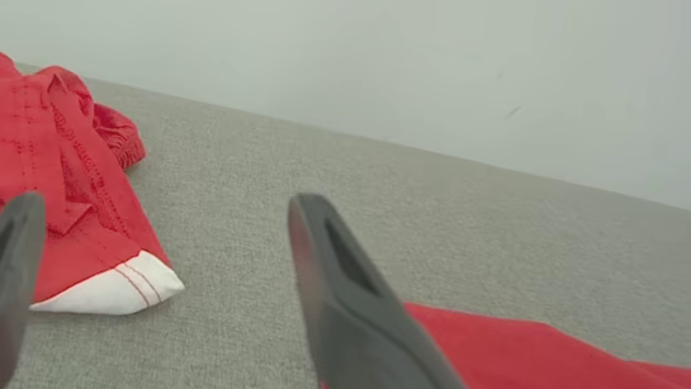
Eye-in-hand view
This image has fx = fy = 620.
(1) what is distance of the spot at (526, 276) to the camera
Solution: It's 37.9 cm away.
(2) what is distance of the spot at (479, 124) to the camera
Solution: It's 70.2 cm away.
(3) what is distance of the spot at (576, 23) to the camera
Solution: It's 65.9 cm away.
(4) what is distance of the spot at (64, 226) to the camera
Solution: It's 24.0 cm away.
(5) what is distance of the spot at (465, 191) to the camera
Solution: It's 45.8 cm away.
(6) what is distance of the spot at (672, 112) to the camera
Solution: It's 73.3 cm away.
